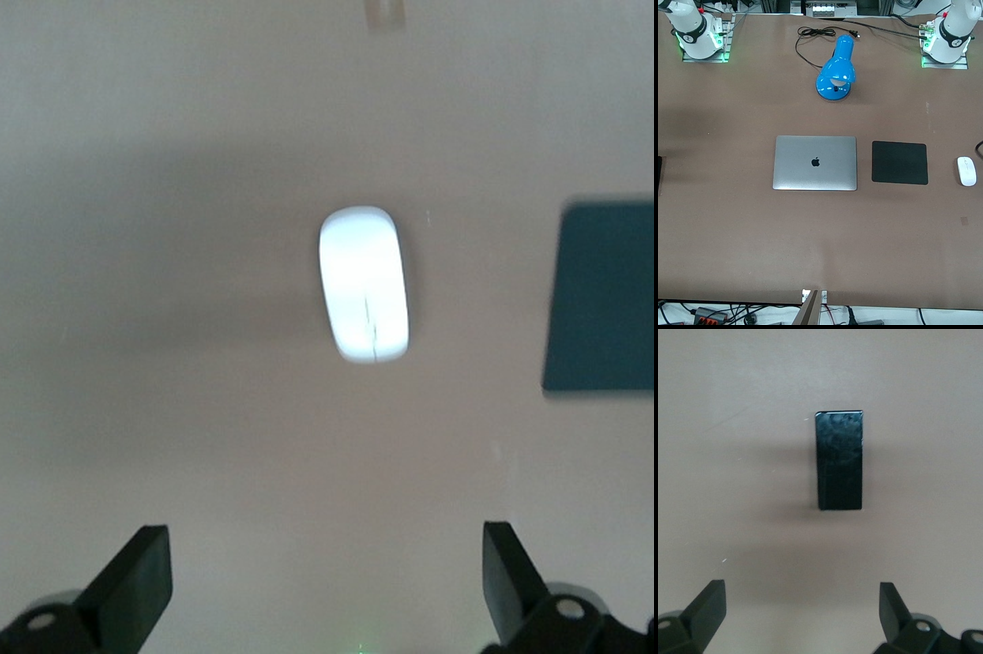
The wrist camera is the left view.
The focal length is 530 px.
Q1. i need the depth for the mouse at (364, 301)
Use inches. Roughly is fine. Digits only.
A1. 16

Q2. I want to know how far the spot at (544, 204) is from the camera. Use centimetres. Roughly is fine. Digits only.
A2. 36

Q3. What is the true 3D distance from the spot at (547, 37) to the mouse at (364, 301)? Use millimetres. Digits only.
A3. 209

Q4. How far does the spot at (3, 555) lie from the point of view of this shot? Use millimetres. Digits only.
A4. 570

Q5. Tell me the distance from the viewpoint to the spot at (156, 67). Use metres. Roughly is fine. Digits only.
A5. 0.35

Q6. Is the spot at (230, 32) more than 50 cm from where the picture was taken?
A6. No

